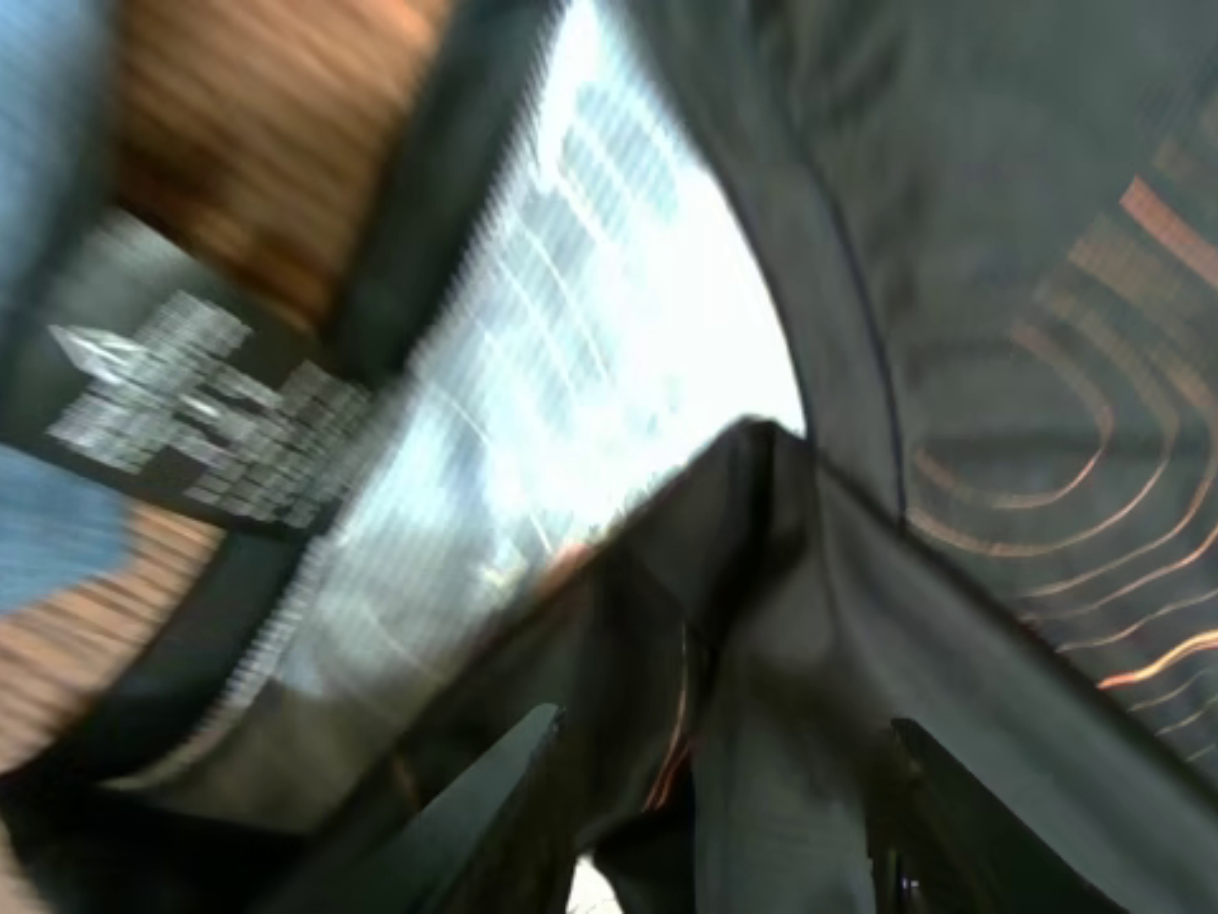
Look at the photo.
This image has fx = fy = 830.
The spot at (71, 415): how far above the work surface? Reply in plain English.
It's 4 cm up.
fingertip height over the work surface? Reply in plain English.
I'd estimate 6 cm.
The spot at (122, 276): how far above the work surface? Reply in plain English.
Its height is 4 cm.
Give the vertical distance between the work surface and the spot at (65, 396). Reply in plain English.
Its height is 4 cm.
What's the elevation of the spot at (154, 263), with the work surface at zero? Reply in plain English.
Its height is 4 cm.
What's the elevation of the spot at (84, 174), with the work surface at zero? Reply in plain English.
It's 4 cm up.
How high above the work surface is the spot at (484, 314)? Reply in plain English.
It's 0 cm up.
